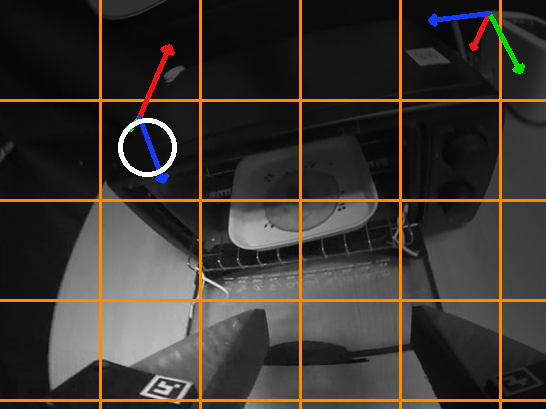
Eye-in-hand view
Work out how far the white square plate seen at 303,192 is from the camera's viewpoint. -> 318 mm, roughly.
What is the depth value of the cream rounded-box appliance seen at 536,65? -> Somewhere near 271 mm.
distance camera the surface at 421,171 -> That's 226 mm.
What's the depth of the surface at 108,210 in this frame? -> That's 567 mm.
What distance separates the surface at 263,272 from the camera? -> Approximately 356 mm.
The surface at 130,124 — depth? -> Close to 819 mm.
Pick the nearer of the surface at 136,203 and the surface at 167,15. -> Should be the surface at 136,203.
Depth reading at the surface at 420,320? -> 126 mm.
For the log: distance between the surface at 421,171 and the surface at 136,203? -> Somewhere around 263 mm.
